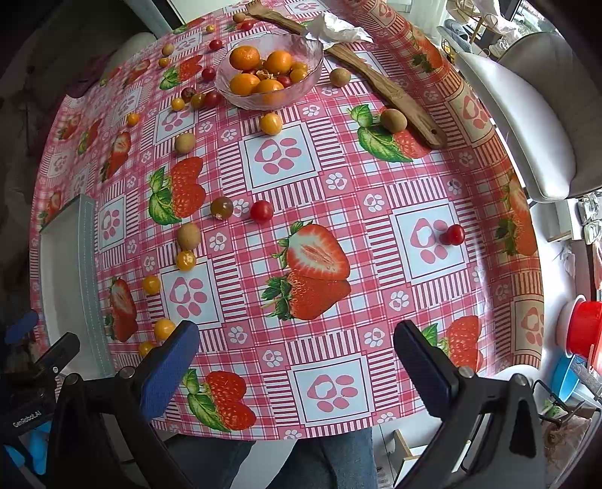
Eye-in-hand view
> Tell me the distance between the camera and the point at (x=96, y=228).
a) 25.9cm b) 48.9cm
a)
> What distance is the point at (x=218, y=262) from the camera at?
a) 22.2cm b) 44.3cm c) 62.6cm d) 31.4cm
a)
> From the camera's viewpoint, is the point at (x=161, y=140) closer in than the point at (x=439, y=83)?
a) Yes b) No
b)
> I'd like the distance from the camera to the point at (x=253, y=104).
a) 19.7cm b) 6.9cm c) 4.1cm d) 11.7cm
a)
